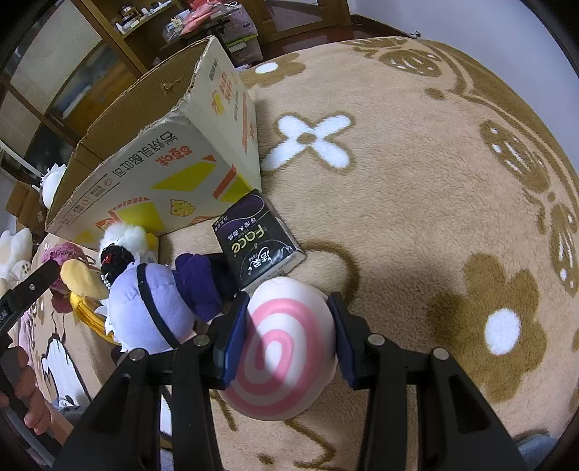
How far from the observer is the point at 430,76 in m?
0.174

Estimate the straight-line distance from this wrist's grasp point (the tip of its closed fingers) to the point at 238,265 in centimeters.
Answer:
4.3

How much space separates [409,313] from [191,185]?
0.170 meters

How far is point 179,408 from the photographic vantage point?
43mm

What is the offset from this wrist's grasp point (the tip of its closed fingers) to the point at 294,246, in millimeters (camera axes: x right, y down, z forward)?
(2, -33, 9)

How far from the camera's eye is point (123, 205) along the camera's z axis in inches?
5.69

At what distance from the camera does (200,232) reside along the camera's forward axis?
7.65 inches

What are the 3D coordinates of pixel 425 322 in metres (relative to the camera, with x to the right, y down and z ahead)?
(0.086, 0.051, 0.115)

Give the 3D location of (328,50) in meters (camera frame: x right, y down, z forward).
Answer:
(0.059, -0.282, 0.239)

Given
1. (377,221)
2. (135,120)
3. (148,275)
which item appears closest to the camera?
(148,275)

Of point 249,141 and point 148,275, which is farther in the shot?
point 249,141

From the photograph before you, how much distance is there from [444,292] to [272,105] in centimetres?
24.7

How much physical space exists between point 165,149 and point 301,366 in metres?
0.135

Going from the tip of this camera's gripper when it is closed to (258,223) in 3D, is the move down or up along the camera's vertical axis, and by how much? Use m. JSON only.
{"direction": "up", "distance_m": 0.048}

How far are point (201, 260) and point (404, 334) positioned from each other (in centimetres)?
14.1

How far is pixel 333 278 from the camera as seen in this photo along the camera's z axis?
141 mm

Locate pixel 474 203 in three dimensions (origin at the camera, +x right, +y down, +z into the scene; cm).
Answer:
(14.0, -2.8, 12.3)

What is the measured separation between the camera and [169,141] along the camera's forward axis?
0.343ft

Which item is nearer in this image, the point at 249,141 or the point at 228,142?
the point at 228,142

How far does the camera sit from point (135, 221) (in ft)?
0.562

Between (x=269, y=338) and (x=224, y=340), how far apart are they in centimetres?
2.4

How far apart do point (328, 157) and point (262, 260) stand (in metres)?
0.100

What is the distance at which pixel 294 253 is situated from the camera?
0.137m

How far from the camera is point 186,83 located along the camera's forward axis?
179 mm

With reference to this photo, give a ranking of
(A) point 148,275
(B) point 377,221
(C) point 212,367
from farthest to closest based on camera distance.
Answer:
1. (B) point 377,221
2. (A) point 148,275
3. (C) point 212,367

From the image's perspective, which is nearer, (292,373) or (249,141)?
(292,373)

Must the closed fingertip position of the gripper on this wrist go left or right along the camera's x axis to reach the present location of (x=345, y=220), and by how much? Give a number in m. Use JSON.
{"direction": "right", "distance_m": 0.038}
